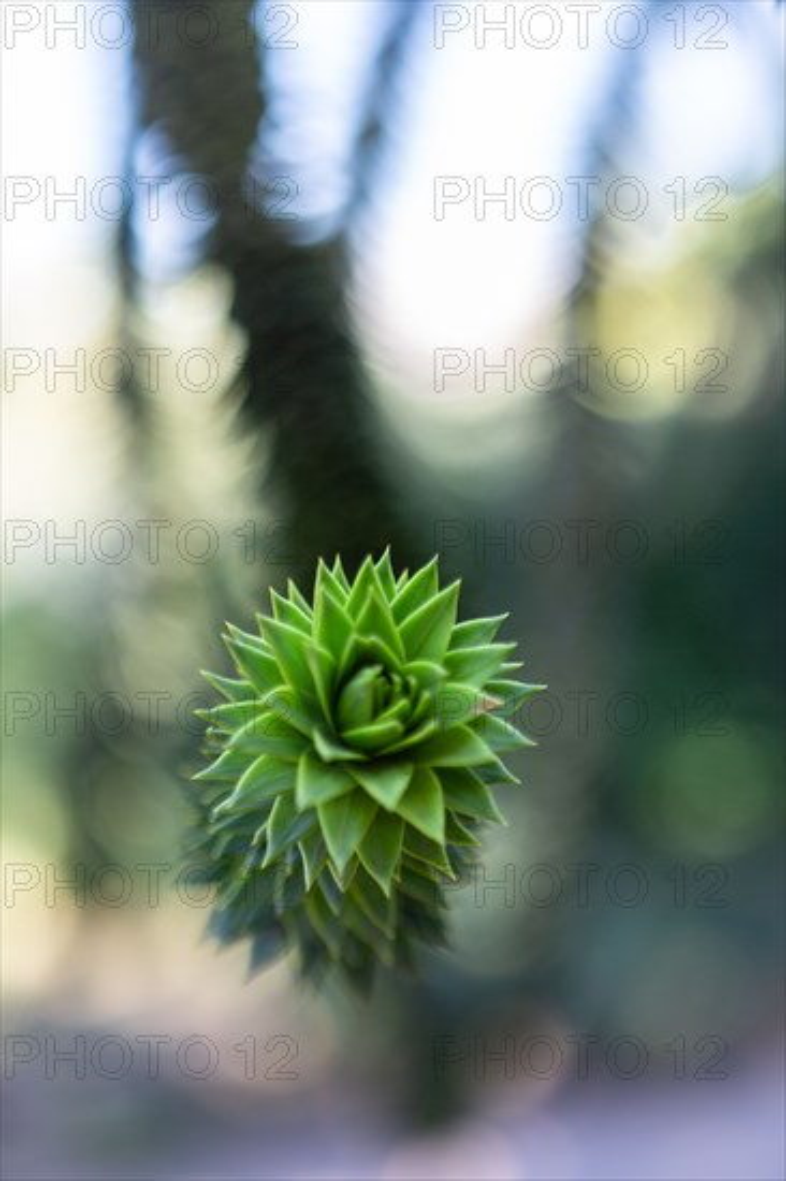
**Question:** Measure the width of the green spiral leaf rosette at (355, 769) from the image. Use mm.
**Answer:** 82 mm.

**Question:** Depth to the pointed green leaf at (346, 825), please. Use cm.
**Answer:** 38.5 cm.

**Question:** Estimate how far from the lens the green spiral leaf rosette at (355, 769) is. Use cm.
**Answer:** 39.2 cm.

